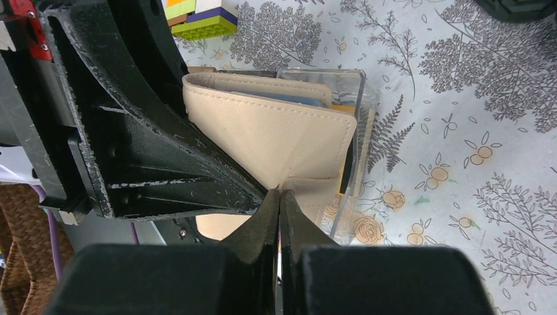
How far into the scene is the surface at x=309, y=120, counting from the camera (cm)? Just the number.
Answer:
12.7
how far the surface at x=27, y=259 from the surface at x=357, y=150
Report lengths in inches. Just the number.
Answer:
25.1
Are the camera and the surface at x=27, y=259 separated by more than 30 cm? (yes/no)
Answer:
yes
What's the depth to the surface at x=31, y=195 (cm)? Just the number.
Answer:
62.2
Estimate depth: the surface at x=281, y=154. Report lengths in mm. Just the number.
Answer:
137
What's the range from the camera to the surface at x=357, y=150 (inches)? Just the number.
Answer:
10.9
